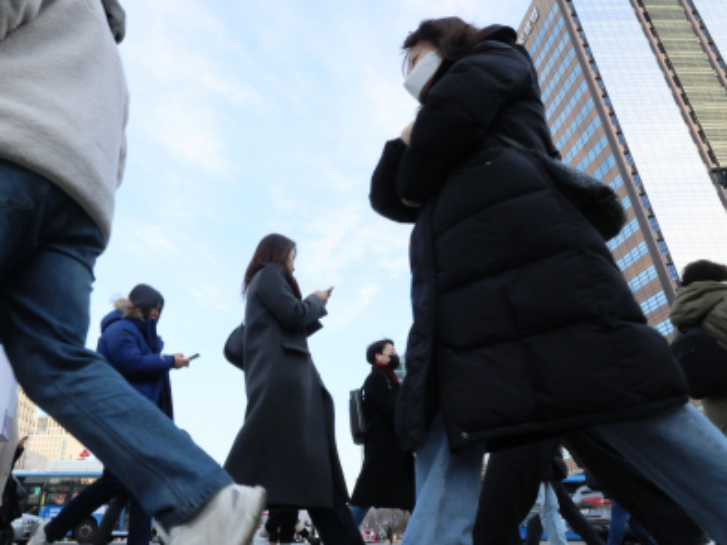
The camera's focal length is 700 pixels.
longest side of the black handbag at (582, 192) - 1 foot
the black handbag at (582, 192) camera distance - 4 feet
